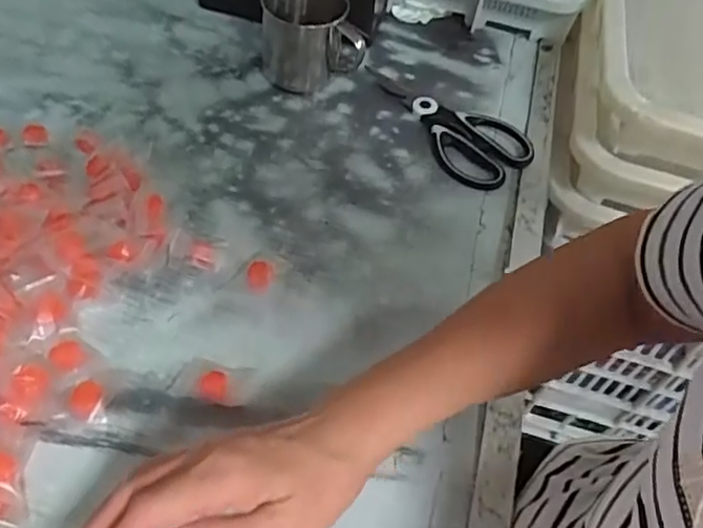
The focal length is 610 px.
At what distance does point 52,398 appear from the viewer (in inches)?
14.80

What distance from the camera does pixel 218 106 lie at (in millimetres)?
585

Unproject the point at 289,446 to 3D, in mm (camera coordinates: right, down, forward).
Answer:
(-31, 90, 304)

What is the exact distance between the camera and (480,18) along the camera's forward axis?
689 mm

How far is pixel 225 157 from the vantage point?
1.746ft

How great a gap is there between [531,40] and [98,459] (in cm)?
62.0

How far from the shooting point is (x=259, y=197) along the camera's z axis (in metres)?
0.516

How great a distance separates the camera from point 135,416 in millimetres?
390

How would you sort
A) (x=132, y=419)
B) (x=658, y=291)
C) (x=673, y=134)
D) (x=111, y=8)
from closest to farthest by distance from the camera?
(x=658, y=291) < (x=132, y=419) < (x=673, y=134) < (x=111, y=8)

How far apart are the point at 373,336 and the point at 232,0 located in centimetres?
42.3

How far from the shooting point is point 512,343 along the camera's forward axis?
13.67 inches

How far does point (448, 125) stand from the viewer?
1.921ft

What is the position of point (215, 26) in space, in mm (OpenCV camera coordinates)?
(-150, -261, 663)

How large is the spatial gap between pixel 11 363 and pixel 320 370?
0.655 ft

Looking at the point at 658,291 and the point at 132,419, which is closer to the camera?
the point at 658,291

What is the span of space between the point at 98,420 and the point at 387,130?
1.197ft

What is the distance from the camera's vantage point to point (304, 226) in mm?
504

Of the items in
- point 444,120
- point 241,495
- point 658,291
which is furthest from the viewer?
point 444,120

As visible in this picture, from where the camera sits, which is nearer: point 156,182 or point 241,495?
point 241,495

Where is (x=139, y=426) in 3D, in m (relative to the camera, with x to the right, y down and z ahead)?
(-0.136, 0.104, 0.388)

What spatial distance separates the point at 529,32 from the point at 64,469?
0.636m

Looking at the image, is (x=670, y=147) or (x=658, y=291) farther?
(x=670, y=147)

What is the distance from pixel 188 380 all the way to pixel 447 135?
0.330m
